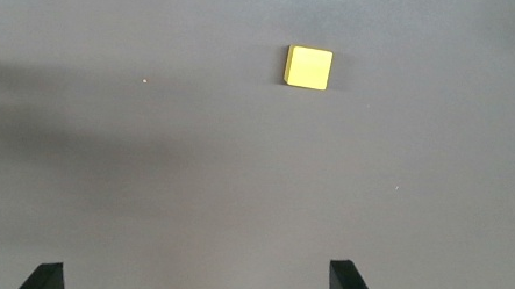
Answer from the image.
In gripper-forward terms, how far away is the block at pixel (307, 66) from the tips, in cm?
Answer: about 41.7 cm
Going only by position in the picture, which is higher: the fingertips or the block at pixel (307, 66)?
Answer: the block at pixel (307, 66)
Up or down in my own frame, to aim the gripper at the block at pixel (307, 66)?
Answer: up
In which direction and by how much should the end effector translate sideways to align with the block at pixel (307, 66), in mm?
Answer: 117 mm right
